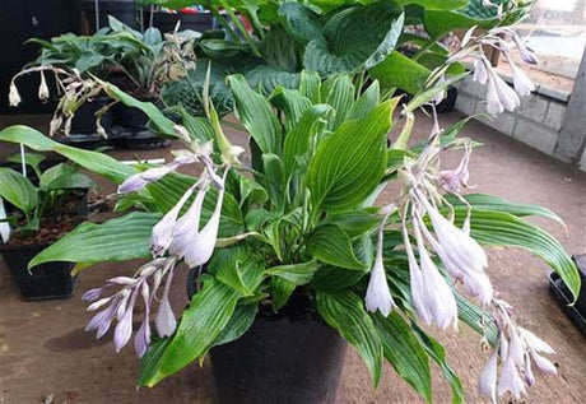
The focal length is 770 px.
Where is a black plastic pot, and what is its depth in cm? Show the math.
Position in the image: (278, 360)
Edge pixels: (210, 356), (343, 363)
Apparent span = sqrt((343 - 210)^2 + (363 - 356)^2) = 133 px
Real span: about 15.5 cm
Distance = focal length * real span / apparent span = 770 * 15.5 / 133 = 89.7 cm
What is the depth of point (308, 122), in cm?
84.2
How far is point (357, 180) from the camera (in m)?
0.82
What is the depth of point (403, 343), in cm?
84.2
